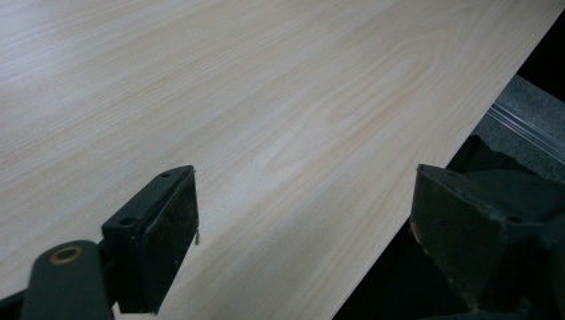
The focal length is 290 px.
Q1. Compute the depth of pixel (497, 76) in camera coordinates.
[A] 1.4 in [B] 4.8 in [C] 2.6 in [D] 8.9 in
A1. [D] 8.9 in

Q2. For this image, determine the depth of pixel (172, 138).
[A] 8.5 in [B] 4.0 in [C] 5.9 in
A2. [C] 5.9 in

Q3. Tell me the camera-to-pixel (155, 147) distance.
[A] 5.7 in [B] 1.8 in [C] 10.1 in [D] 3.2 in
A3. [A] 5.7 in

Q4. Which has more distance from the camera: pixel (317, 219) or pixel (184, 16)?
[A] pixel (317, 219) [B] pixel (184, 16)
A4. [B] pixel (184, 16)

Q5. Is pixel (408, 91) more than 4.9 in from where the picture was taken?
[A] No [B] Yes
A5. [B] Yes

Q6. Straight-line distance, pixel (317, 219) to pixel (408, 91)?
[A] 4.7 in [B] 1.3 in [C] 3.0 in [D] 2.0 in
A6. [A] 4.7 in

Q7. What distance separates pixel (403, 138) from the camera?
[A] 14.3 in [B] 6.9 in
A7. [B] 6.9 in

